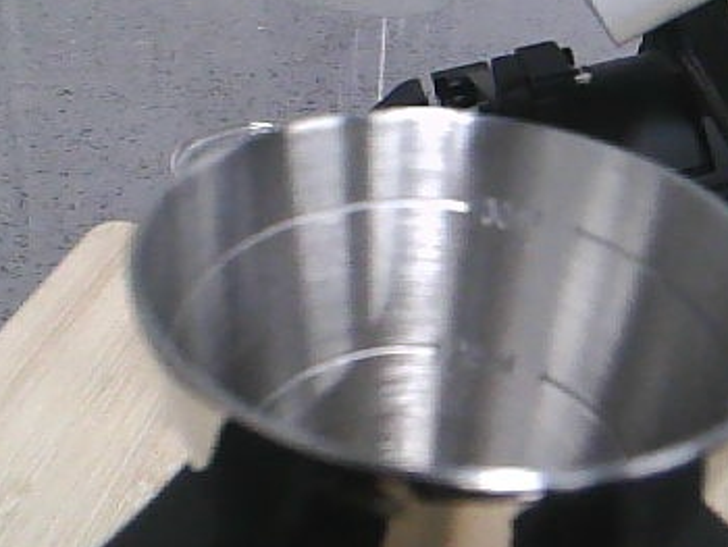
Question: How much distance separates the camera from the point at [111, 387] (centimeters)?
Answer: 27.2

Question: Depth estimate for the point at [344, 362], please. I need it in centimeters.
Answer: 9.5

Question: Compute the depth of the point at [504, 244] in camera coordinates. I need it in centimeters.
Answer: 9.1

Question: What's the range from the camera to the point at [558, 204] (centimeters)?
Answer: 8.8

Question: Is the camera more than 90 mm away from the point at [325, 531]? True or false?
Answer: false

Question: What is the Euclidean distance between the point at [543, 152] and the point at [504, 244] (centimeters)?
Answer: 1.0

